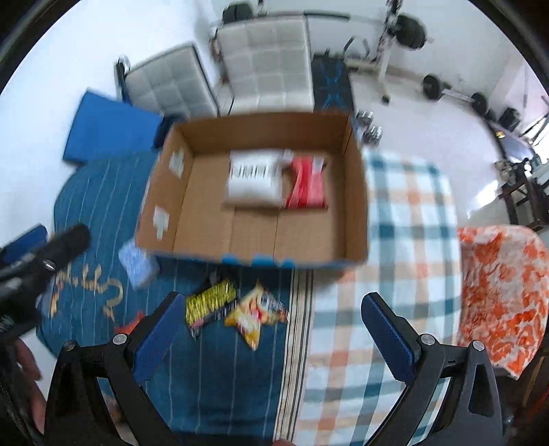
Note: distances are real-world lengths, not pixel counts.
Operator: how far between pixel (337, 251) and pixel (383, 391)
Robot: 11.1 inches
Operator: how far away is pixel (337, 251) from the camera in this shot
Robot: 13.4 inches
Operator: Identify whichever of pixel (401, 293) and pixel (210, 127) lies farther from the camera.
Robot: pixel (210, 127)
Operator: At what distance from the camera does pixel (301, 243) appear?
Robot: 13.9 inches
Operator: What's the range from the camera to pixel (383, 391)?
Robot: 10.2 inches
Operator: How far is pixel (352, 279) away from pixel (401, 293)?
Robot: 3.8 inches
Operator: 30 inches: is pixel (352, 279) farther than that from the camera?
Robot: no
Operator: Let me know the depth of pixel (224, 388).
Robot: 11.7 inches
